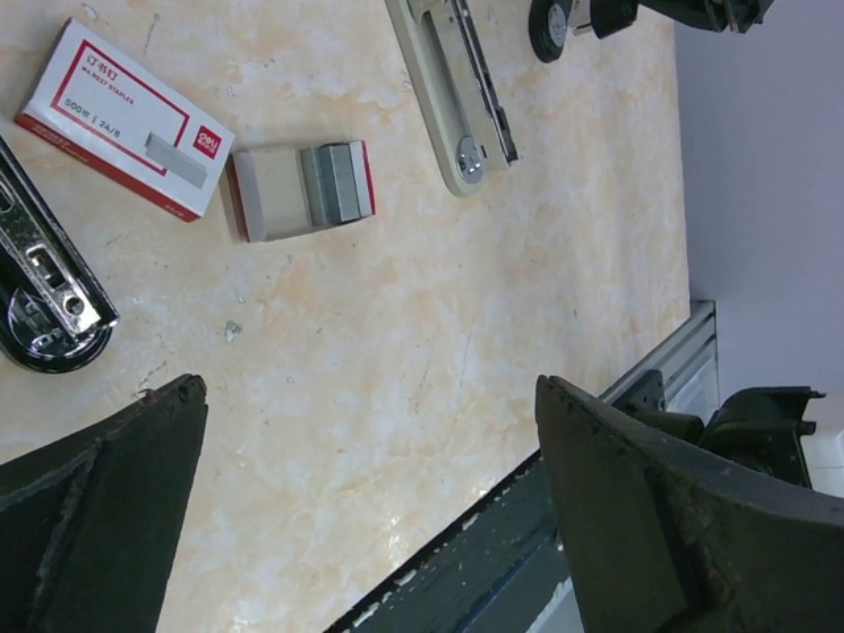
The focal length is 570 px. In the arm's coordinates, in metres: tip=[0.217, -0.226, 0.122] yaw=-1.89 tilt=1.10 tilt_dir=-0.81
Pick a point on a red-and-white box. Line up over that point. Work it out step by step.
Red-and-white box: pixel (120, 121)
Spot straight below the gripper: (183, 370)
Offset right in the image ~ -0.034 m
Offset up in the image ~ 0.089 m
Image right, in the arm's axes = (cos(yaw), sin(yaw)) = (cos(-1.89), sin(-1.89)) = (-0.314, -0.949)
Image up, in the arm's axes = (-sin(yaw), cos(yaw)) = (0.949, -0.314)
Move = offset right * image right + offset up * image up = -0.034 * (-0.314, -0.949) + 0.089 * (0.949, -0.314) = (0.095, 0.004) m
Target = tip + move = (0.217, -0.226) + (0.095, 0.004) = (0.312, -0.222) m
Distance to move = sqrt(0.095**2 + 0.004**2) = 0.095 m
Already lined up (within 0.02 m)? 0.095 >= 0.02, so no
